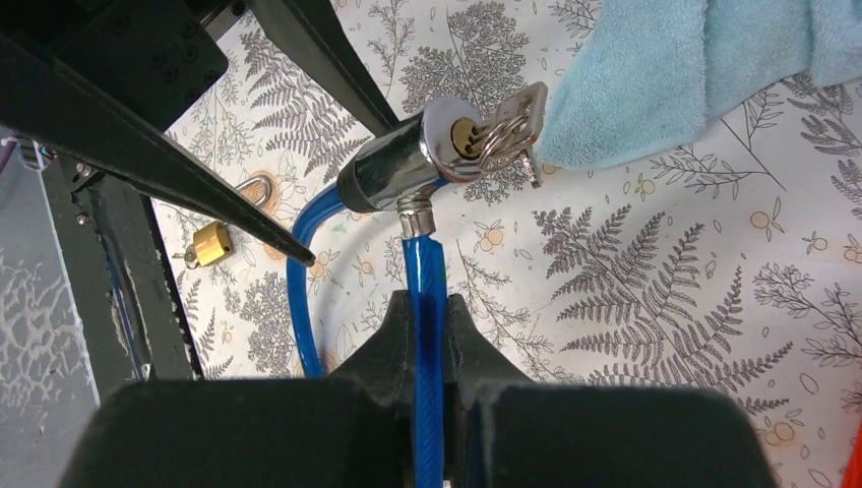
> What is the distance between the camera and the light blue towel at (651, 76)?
Approx. 214 mm.
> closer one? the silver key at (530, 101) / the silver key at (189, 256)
The silver key at (530, 101).
